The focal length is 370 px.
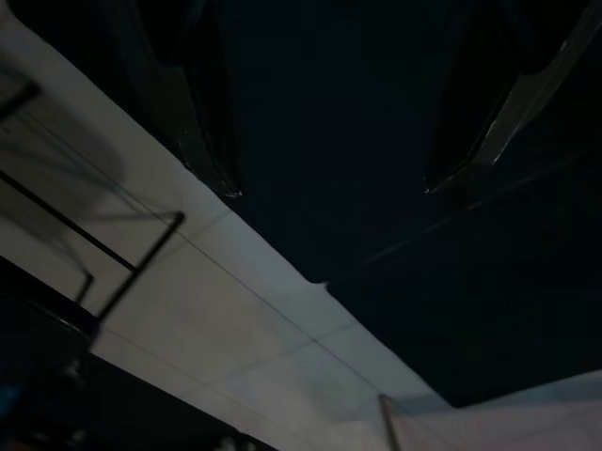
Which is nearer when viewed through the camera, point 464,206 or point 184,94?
point 184,94

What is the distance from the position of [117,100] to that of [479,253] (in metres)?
0.866

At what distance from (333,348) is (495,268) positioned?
542 mm

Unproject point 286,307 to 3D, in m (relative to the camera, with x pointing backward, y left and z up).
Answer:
(-1.062, 0.043, -0.213)

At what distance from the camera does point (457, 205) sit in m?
0.805

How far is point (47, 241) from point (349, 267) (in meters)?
0.792

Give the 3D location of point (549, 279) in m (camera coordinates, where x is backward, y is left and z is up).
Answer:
(-0.929, -0.628, -0.117)

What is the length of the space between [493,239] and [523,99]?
88.8 centimetres

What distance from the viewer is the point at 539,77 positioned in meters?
0.065

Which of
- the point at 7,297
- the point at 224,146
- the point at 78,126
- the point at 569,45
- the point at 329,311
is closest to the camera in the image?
the point at 569,45

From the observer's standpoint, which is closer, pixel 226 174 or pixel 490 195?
pixel 226 174

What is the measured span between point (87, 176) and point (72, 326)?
38.3 centimetres

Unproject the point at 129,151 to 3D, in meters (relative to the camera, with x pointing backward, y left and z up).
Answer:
(-0.798, 0.372, 0.177)

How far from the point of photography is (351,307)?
3.425ft

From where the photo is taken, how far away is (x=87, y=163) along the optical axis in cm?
82.6

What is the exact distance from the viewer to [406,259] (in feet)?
2.987

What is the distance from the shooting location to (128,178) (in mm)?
835

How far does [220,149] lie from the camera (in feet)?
0.283

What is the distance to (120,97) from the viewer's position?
2.383 ft

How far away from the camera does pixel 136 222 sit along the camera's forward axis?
2.971 feet

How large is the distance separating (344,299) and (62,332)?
660 millimetres

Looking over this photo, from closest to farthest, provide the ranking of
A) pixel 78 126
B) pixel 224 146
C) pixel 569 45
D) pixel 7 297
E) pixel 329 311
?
1. pixel 569 45
2. pixel 224 146
3. pixel 7 297
4. pixel 78 126
5. pixel 329 311

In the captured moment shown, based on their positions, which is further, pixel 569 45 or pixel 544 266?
pixel 544 266
